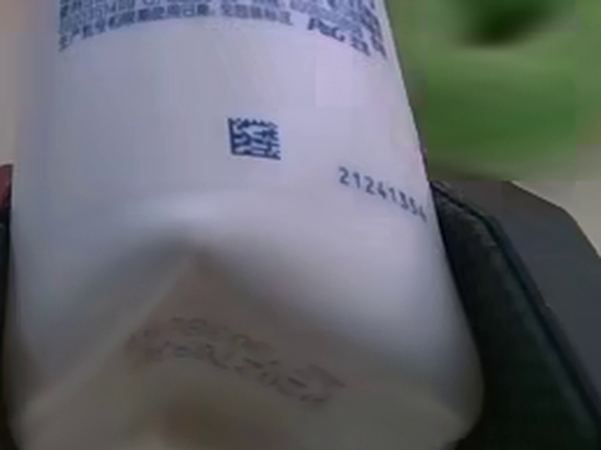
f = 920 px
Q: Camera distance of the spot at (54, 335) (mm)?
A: 68 mm
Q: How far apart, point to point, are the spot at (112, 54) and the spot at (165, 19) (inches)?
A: 0.2 in
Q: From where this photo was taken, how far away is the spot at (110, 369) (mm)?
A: 69 mm
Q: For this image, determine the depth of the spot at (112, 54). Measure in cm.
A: 7.6 cm
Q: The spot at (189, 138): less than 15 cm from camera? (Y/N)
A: Y
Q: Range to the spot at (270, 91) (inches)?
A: 2.9 in
